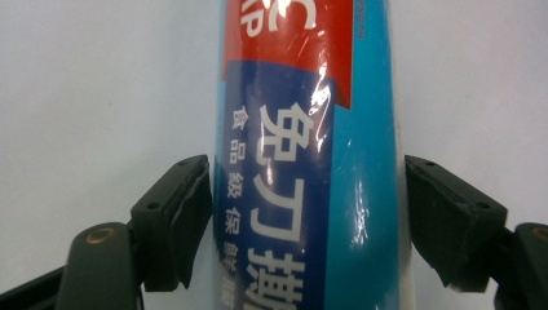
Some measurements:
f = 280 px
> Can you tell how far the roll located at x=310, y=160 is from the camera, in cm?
6.2
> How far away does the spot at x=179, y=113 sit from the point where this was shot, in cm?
11.8
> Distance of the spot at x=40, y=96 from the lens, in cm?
11.0
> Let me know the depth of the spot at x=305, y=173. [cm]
6.2
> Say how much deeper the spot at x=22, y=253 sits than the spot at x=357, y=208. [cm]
3.9
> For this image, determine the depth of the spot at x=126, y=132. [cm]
11.3
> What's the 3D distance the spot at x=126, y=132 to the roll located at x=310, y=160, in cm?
8.6
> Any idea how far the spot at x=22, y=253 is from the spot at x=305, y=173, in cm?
10.9
